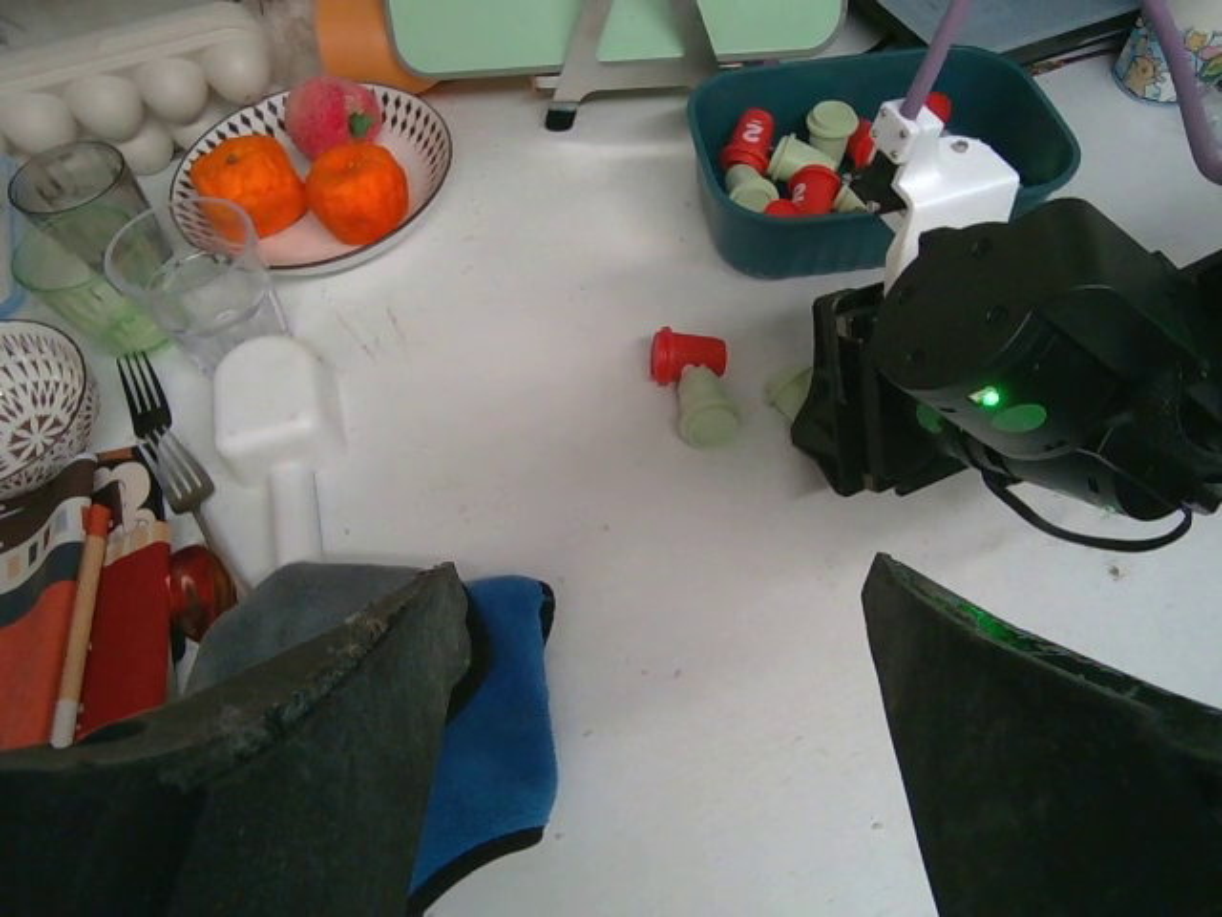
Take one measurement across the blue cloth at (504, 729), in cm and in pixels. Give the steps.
Real size: about 13.5 cm
Edges: (478, 866), (533, 581)
Apparent size = sqrt((533 - 478)^2 + (866 - 581)^2) = 290 px
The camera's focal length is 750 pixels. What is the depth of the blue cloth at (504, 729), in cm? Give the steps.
Distance = focal length * real size / apparent size = 750 * 13.5 / 290 = 34.9 cm
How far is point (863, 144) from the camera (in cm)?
54.1
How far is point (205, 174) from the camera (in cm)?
50.9
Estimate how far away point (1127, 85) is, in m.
0.602
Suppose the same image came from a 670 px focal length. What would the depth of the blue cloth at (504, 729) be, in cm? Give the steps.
Distance = focal length * real size / apparent size = 670 * 13.5 / 290 = 31.2 cm
